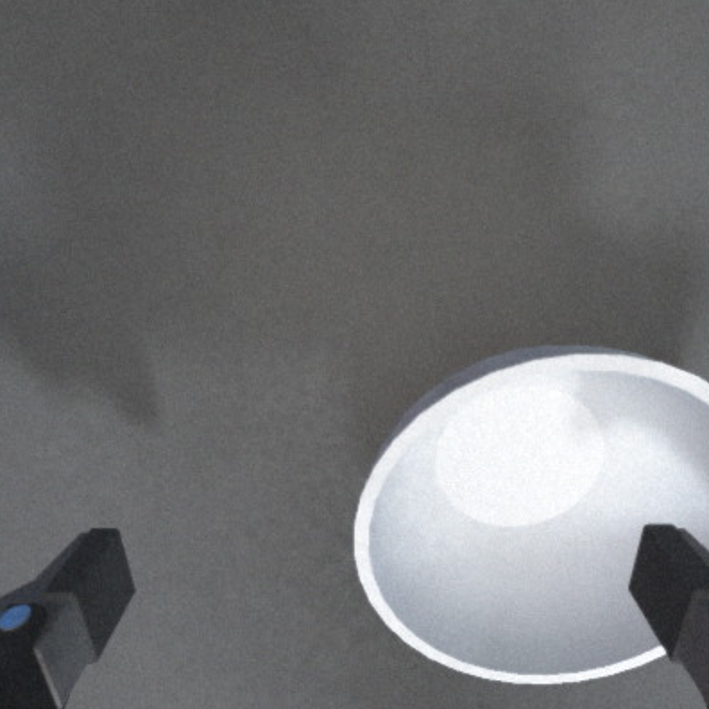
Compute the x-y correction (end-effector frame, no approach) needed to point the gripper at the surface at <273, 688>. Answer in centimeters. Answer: 3.6 cm to the left and 9.7 cm down
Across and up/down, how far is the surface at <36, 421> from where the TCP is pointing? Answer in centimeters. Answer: 9.5 cm to the left and 1.1 cm up
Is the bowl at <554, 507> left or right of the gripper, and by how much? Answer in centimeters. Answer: 5.0 cm to the right
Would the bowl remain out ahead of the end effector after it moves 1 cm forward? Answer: yes
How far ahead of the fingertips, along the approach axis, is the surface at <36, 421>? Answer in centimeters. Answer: 3.7 cm
